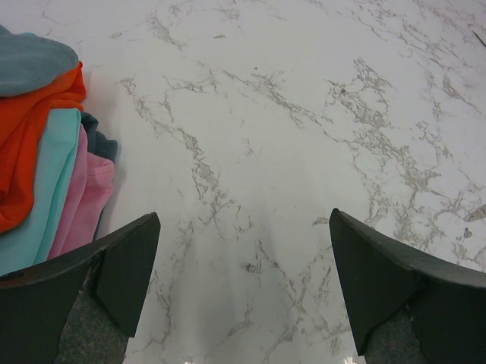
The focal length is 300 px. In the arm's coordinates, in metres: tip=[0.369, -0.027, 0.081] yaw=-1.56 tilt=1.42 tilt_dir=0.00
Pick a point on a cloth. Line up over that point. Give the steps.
Cloth: at (24, 246)
Spot straight below the gripper: (243, 261)
Offset right in the picture ≈ -0.104 m
Offset up in the picture ≈ -0.014 m (as if seen from straight overhead; perspective puts the point's pixel above the landing spot)
Picture right, in the arm's axes = (cos(yaw), sin(yaw)) = (cos(-1.56), sin(-1.56)) = (0.011, -1.000)
Picture up, in the arm's axes = (-sin(yaw), cos(yaw)) = (1.000, 0.011)
Move = offset right × picture right + offset up × picture up = -0.104 × (0.011, -1.000) + (-0.014) × (1.000, 0.011) = (-0.015, 0.104) m
Target = tip + move = (0.369, -0.027) + (-0.015, 0.104) = (0.354, 0.077) m
Length of the move = √((-0.015)² + 0.104²) = 0.105 m
Lined up before moving (within 0.02 m)? 0.105 ≥ 0.02, so no
